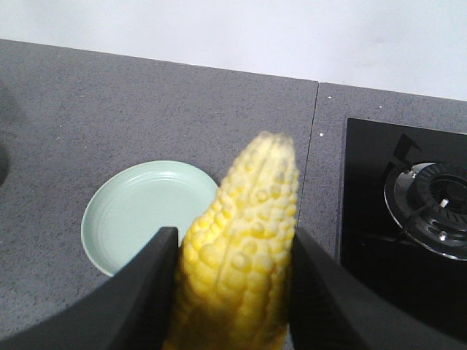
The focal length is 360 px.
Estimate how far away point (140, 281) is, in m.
0.082
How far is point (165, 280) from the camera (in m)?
0.097
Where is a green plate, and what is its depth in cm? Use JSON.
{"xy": [151, 196], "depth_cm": 55.4}
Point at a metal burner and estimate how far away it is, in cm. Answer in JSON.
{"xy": [425, 195], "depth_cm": 51.3}
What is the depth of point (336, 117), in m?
0.683
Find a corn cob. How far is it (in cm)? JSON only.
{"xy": [232, 277], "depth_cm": 9.7}
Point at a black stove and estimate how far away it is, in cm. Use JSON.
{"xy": [404, 242], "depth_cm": 50.2}
